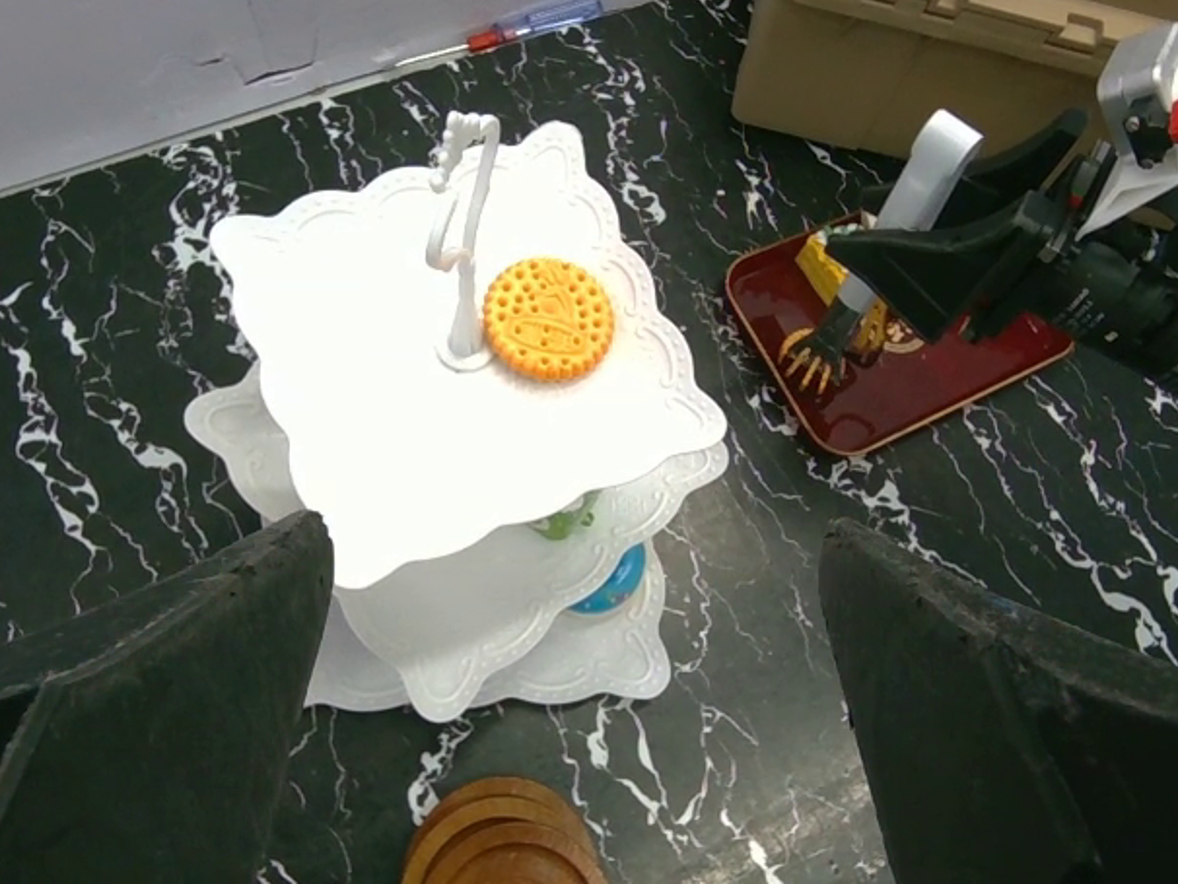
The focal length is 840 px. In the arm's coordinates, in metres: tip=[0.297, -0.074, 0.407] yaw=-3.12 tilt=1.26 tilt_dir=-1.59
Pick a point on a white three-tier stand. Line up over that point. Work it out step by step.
White three-tier stand: pixel (360, 418)
Spot straight below the gripper: (508, 665)
Gap right in the picture: about -0.058 m
Gap up in the picture: about 0.070 m
Picture right, in the arm's axes = (cos(yaw), sin(yaw)) = (cos(-3.12), sin(-3.12)) = (-1.000, -0.022)
Picture up, in the arm's axes = (-sin(yaw), cos(yaw)) = (0.022, -1.000)
Move = gap right * picture right + gap up * picture up = -0.058 * (-1.000, -0.022) + 0.070 * (0.022, -1.000) = (0.060, -0.069) m
Target = tip + move = (0.297, -0.074) + (0.060, -0.069) = (0.357, -0.143) m
Distance to move = sqrt(0.060^2 + (-0.069)^2) = 0.091 m
Already lined up (within 0.02 m)? 0.091 >= 0.02, so no
